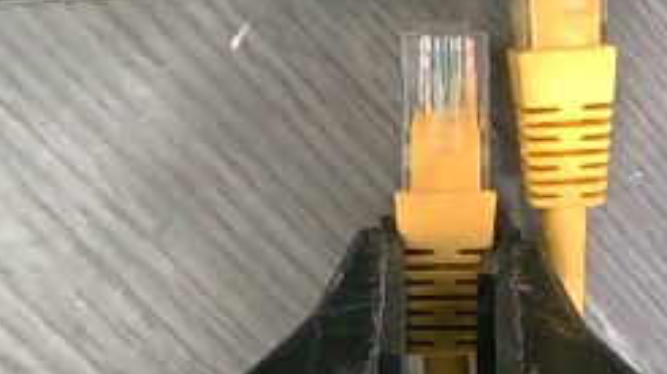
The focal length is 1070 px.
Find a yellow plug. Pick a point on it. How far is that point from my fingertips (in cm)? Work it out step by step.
Where the fingertips would meet: at (461, 270), depth ~ 14.9 cm
Yellow plug: at (565, 63), depth ~ 13.8 cm
Forward = object depth - fingertip depth = 13.8 - 14.9 = -1.1 cm
Right of the fingertips ~ 1.4 cm
Down from the fingertips ~ -2.8 cm
Distance = sqrt(forward**2 + right**2 + down**2) = sqrt((-1.1)**2 + 1.4**2 + (-2.8)**2) = 3.3 cm
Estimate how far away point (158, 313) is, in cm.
14.8
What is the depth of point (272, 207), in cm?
14.9
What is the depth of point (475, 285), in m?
0.133
